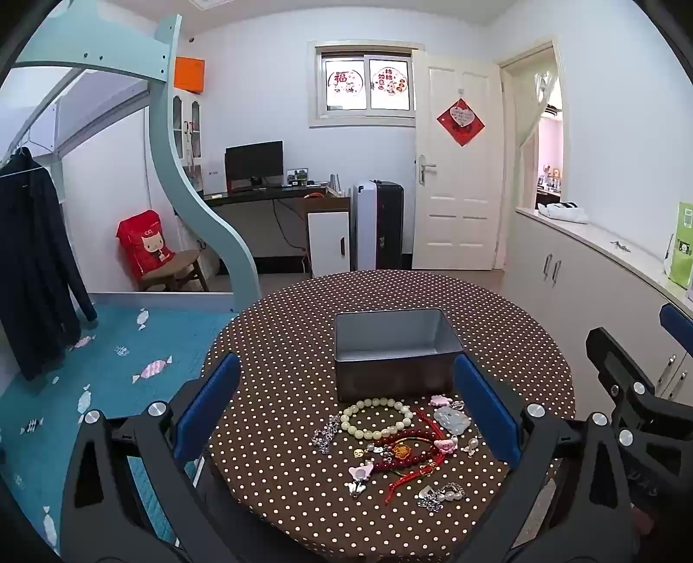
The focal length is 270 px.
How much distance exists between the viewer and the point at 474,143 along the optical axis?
1846mm

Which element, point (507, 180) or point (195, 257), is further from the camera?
point (507, 180)

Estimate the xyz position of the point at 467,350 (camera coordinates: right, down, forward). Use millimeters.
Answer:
(179, 105, 355)

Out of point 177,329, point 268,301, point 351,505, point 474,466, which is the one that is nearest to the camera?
point 351,505

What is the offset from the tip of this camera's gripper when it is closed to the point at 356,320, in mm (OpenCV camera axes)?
(13, 18, 213)

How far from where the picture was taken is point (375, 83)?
187.7cm

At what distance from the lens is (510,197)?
2.012m

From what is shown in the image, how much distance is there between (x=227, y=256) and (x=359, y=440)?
776 mm

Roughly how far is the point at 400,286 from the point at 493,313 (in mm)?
200

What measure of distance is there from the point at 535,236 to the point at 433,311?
3.508ft

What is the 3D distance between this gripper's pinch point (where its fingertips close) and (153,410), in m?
0.094

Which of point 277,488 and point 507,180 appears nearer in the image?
point 277,488

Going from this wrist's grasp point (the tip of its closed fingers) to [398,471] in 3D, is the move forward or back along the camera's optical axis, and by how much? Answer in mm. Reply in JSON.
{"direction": "forward", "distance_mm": 70}

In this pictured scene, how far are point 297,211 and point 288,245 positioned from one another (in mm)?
332

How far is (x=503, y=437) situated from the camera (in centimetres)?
6.0

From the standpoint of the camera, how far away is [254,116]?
73.16 inches

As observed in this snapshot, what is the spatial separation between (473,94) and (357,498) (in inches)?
99.26

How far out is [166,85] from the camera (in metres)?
0.570

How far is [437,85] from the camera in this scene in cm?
165.9

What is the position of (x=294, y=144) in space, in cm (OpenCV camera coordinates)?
(-43.6, -112.7, 199.1)

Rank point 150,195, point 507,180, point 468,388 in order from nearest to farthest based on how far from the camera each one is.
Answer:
point 468,388, point 150,195, point 507,180

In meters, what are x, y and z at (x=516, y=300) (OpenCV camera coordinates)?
(0.905, 0.111, 1.213)

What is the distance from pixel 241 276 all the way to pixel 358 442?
0.765 meters

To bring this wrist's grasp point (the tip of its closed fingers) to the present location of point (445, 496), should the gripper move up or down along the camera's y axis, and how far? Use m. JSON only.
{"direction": "down", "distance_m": 0.158}

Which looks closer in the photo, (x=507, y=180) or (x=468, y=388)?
(x=468, y=388)

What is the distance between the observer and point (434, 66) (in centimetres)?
158.7

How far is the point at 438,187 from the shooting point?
2.035 metres
